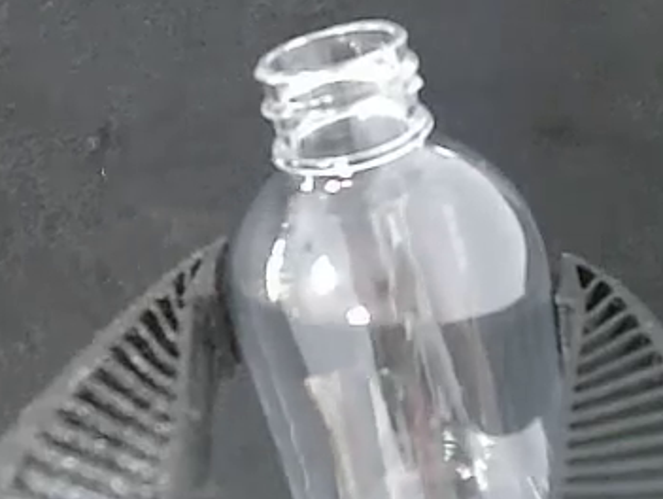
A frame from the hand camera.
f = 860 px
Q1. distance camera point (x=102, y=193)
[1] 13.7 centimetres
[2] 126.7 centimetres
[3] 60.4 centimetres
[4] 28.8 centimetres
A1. [4] 28.8 centimetres

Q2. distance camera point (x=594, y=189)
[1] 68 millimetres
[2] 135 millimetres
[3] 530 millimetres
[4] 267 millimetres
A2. [4] 267 millimetres

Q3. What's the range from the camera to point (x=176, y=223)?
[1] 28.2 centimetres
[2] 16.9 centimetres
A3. [1] 28.2 centimetres

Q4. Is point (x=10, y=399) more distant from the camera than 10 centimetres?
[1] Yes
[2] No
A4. [1] Yes

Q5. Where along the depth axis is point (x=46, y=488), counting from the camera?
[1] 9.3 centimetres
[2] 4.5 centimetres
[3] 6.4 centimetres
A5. [1] 9.3 centimetres

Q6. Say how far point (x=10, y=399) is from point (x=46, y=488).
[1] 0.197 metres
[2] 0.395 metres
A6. [1] 0.197 metres

